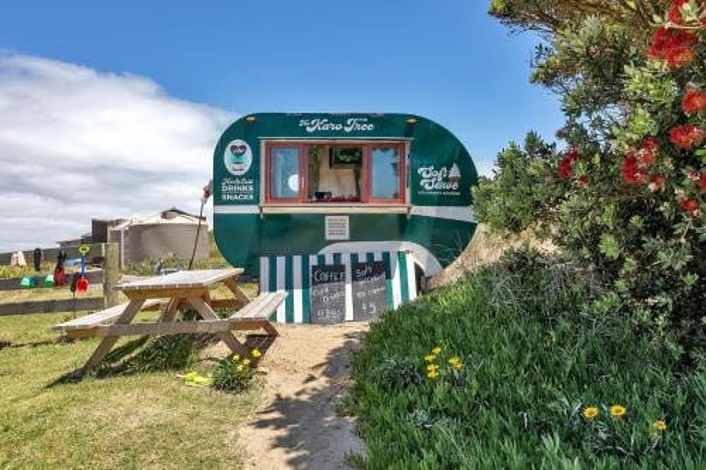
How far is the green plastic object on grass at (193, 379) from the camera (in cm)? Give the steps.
Edges: (178, 377), (211, 378)
Actual span ≈ 34.8 cm
Span in the image = √((211 − 178)² + (378 − 377)²) = 33 px
Focal length ≈ 490 px
Distance from the camera = focal length × actual span ÷ span in the image = 490 × 34.8 ÷ 33 = 516.7 cm
